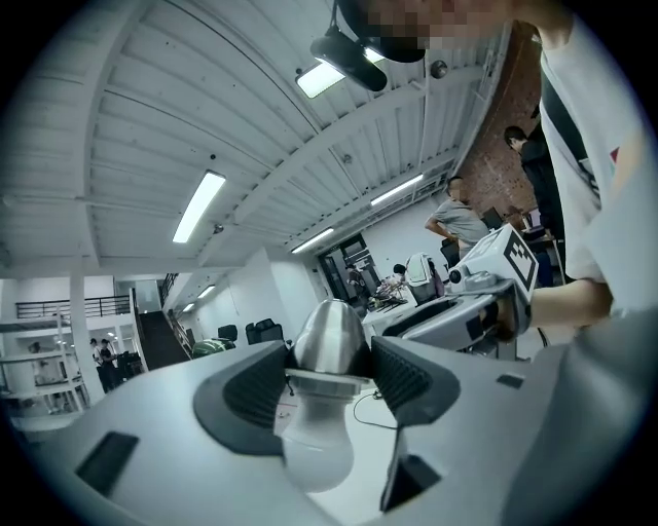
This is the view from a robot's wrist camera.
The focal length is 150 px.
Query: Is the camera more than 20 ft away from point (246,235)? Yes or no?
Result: no
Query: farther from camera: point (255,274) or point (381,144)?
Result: point (255,274)
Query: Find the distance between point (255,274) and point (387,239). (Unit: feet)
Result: 12.9 ft
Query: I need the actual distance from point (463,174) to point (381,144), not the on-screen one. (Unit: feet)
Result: 8.8 ft
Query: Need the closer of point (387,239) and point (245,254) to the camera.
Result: point (245,254)
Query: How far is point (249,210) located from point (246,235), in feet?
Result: 3.7 ft
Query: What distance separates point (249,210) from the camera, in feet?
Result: 6.8 ft
